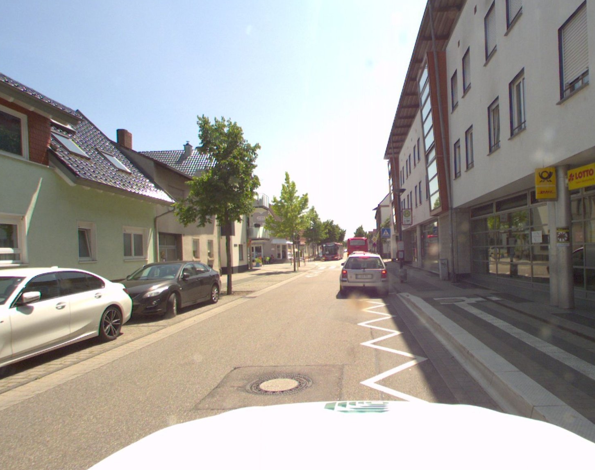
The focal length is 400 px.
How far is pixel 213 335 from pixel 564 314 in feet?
22.1

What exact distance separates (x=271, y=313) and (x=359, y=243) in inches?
1486

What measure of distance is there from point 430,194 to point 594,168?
11.2 meters

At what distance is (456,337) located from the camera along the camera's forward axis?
5822 mm

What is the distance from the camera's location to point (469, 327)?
6.44 meters

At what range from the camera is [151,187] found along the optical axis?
1929 cm

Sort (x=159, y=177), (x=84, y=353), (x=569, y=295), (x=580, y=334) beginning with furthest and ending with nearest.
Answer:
1. (x=159, y=177)
2. (x=569, y=295)
3. (x=84, y=353)
4. (x=580, y=334)

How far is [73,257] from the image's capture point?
575 inches

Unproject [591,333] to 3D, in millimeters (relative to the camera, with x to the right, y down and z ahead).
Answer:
(4433, 1466, 5386)

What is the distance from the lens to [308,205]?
115 feet

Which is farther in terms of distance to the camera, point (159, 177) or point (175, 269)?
point (159, 177)

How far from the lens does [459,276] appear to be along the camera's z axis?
16.2 meters

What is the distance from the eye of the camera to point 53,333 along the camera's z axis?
6.66 m

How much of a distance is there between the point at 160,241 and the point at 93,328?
14.7 meters

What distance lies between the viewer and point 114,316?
8238 mm

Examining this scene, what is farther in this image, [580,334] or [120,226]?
[120,226]

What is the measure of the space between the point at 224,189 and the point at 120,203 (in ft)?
15.4

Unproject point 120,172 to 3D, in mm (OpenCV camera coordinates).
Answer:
(-7097, -2512, 17630)

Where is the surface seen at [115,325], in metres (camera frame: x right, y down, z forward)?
(-3.47, 1.76, 8.25)

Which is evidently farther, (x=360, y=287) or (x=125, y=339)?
(x=360, y=287)

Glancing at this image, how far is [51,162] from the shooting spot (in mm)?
13881

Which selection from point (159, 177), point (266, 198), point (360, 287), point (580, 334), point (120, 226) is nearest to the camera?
point (580, 334)

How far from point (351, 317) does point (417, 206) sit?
1919 cm
